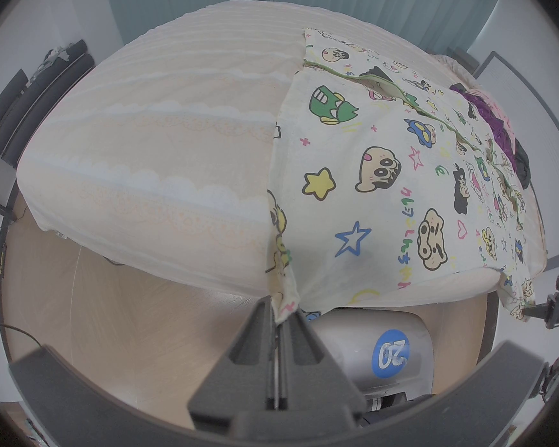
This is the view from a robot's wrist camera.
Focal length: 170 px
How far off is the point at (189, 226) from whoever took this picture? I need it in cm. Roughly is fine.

about 10 centimetres

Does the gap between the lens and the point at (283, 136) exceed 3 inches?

yes

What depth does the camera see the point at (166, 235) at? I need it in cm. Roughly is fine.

about 10 centimetres

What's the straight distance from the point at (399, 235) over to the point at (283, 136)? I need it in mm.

about 112 millimetres

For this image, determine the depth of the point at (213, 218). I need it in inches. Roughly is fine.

about 4 inches

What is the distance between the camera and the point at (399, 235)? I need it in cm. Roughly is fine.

about 11 centimetres

